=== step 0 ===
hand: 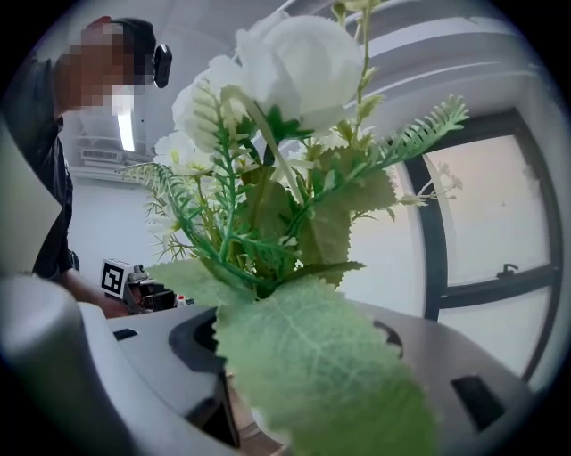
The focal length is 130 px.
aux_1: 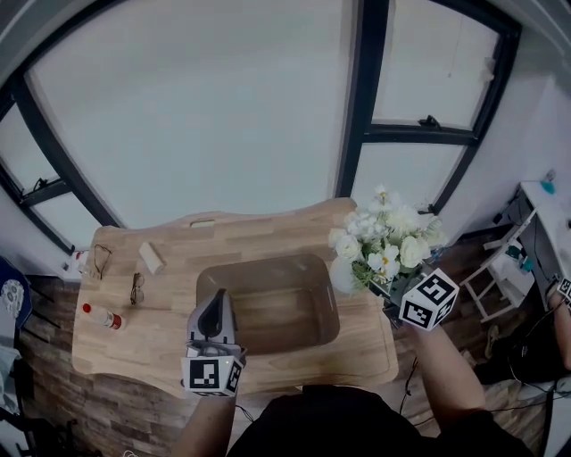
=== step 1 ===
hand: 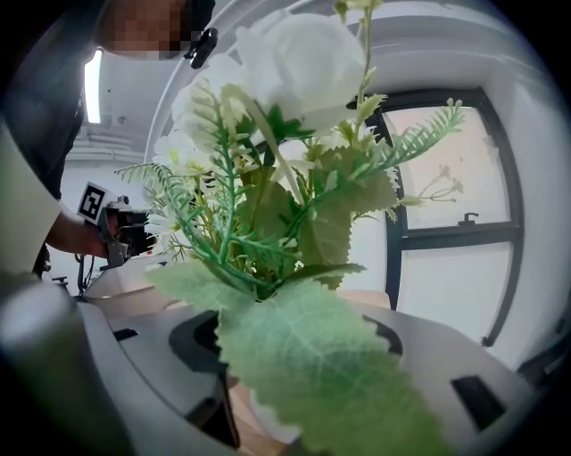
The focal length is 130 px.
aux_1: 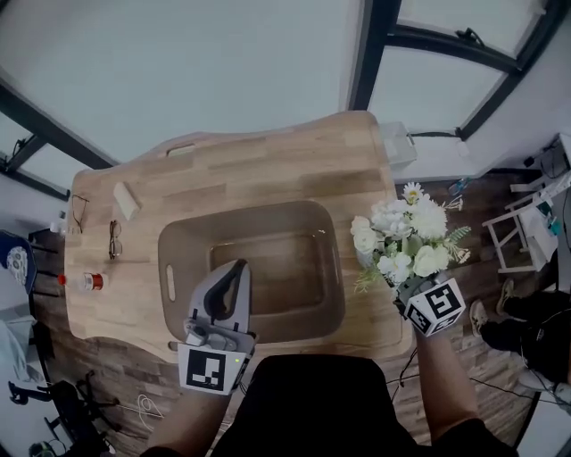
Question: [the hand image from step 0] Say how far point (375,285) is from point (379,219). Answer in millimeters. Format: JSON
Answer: {"answer_mm": 383}

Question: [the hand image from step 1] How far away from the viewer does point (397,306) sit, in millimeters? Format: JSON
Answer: {"answer_mm": 575}

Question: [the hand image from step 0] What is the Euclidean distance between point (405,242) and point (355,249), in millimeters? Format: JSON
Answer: {"answer_mm": 291}

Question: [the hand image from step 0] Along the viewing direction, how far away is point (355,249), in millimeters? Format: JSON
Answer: {"answer_mm": 773}

